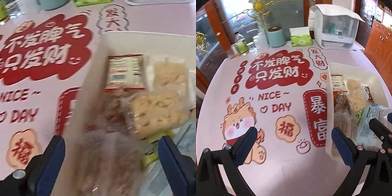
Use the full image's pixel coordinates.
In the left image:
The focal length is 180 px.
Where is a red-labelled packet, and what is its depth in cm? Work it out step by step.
Position in the image: (125, 71)
Opposite edges: (107, 74), (144, 72)
Span in pixels = sqrt((144 - 107)^2 + (74 - 72)^2) = 37 px
True span: about 6.9 cm
Depth = focal length * true span / span in pixels = 180 * 6.9 / 37 = 33.6 cm
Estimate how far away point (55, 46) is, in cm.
46.3
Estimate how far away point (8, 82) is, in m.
0.42
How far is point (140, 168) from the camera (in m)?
0.24
